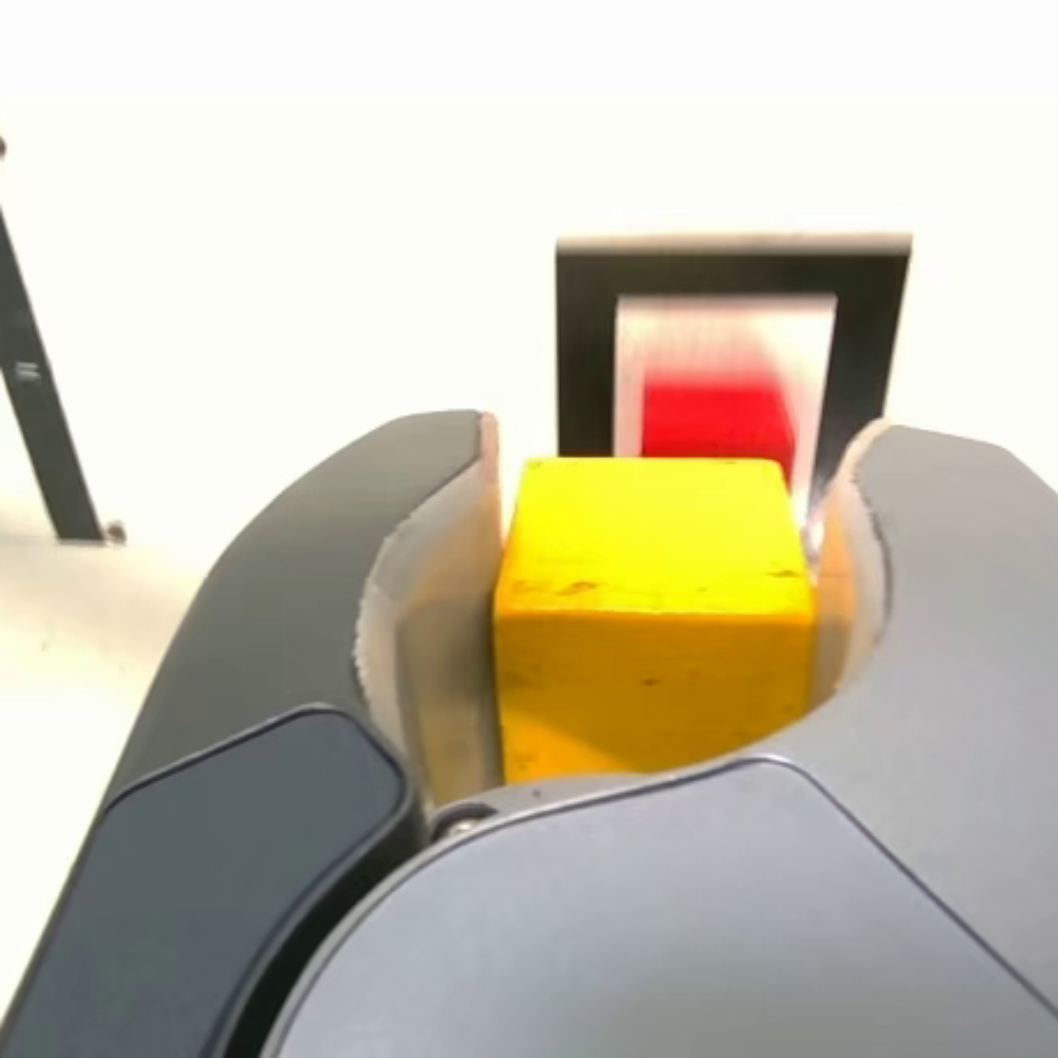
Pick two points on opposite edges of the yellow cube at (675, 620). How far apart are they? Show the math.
Actual size ≈ 3.7 cm
Edges: (495, 620), (811, 620)
Size in pixels = 811 - 495 = 316 px
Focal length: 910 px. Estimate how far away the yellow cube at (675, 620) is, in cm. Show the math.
Distance from the camera = focal length × actual size / size in pixels = 910 × 3.7 / 316 = 10.7 cm
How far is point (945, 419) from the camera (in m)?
0.266
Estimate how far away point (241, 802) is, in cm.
6.9
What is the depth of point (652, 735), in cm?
11.4
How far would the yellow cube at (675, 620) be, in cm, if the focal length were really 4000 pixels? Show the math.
Distance from the camera = focal length × actual size / size in pixels = 4000 × 3.7 / 316 = 46.8 cm
